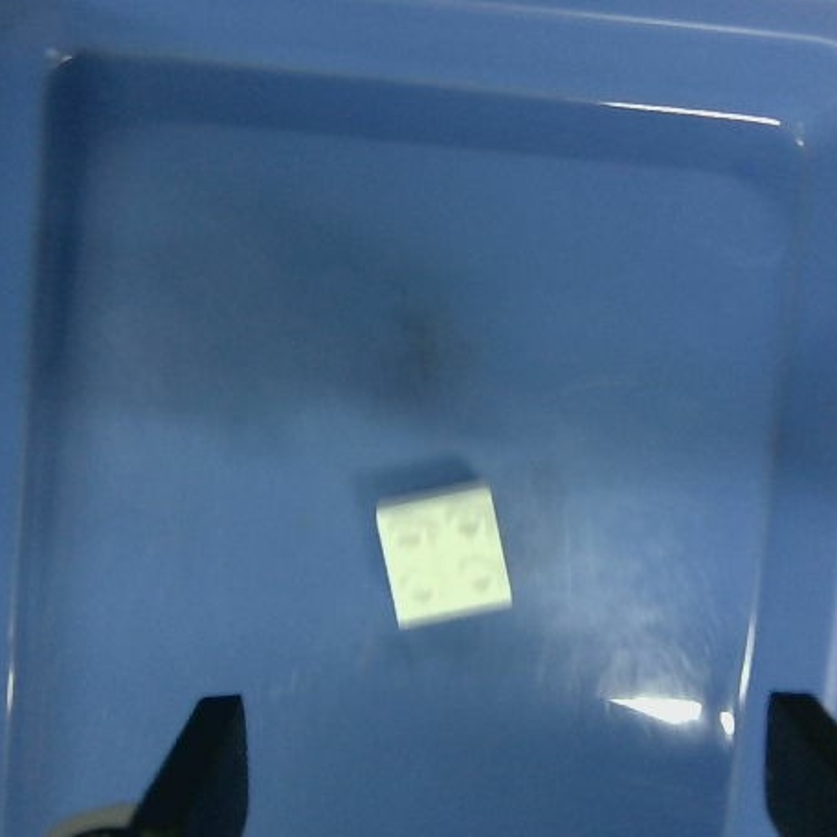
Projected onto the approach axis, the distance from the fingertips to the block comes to 7 cm.
